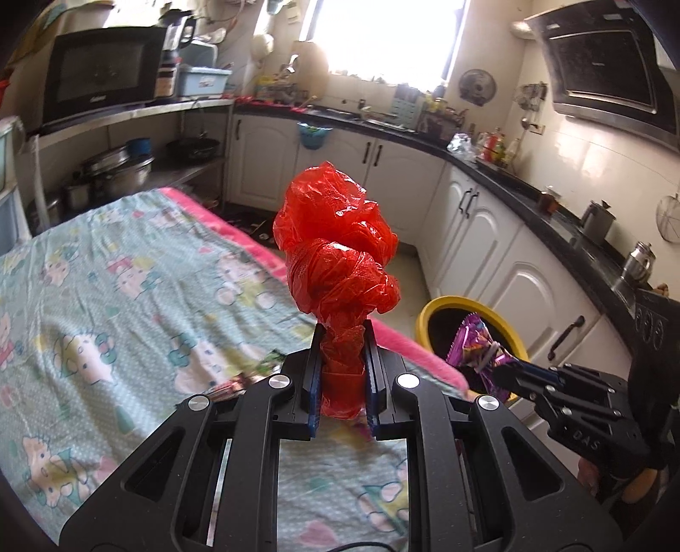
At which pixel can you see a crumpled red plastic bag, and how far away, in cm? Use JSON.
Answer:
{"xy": [335, 246], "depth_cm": 10.7}

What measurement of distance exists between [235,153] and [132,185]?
79.7 centimetres

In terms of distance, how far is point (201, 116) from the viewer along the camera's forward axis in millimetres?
1217

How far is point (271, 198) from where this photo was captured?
5.053 feet

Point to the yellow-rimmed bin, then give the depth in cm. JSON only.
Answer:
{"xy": [429, 314], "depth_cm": 48.6}

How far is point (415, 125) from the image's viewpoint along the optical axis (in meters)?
1.625

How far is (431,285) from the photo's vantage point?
1.256 m

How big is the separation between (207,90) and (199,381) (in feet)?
4.515

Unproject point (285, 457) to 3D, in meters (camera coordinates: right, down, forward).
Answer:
(-0.050, 0.173, 0.192)

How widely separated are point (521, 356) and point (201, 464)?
586 mm

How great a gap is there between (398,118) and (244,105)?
3.447 feet

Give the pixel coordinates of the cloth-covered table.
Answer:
(106, 276)

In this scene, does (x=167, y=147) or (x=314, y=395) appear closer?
(x=314, y=395)

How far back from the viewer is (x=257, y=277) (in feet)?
1.235

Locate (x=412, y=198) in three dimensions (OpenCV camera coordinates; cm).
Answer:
(42.7, -42.1, 145.4)

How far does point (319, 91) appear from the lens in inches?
61.81

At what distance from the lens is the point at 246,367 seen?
0.261m

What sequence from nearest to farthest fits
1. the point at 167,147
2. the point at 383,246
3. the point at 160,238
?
1. the point at 383,246
2. the point at 160,238
3. the point at 167,147

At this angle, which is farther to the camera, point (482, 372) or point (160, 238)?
point (160, 238)

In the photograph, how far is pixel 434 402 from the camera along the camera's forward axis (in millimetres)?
67

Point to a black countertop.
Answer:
(531, 195)
